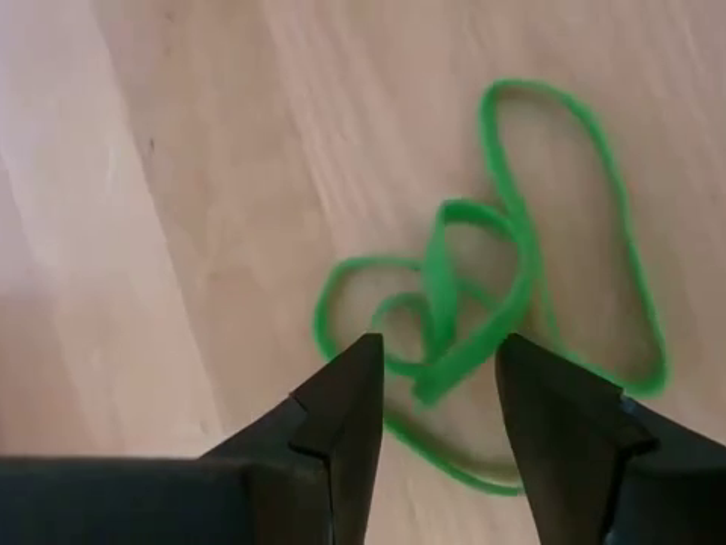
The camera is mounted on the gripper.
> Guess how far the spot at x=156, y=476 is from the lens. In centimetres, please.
3.6 centimeters.
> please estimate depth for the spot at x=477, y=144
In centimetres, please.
11.5 centimeters.
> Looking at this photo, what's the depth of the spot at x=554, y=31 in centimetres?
10.8 centimeters.
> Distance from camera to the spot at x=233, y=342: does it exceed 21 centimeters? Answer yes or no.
No.
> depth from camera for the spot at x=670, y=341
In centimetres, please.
10.3 centimeters.
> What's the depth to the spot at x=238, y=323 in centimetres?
13.6 centimeters.
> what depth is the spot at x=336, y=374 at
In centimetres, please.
8.3 centimeters.
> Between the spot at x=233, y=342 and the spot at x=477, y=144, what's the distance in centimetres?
8.2 centimeters.
